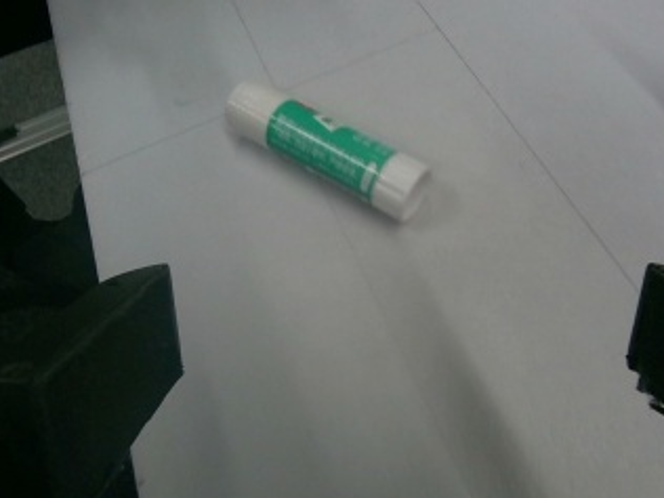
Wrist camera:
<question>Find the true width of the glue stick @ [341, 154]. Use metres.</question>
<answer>Approx. 0.022 m.</answer>
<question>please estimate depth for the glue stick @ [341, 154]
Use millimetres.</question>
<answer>Approx. 186 mm.</answer>
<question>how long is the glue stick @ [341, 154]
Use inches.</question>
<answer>Approx. 3.8 in.</answer>
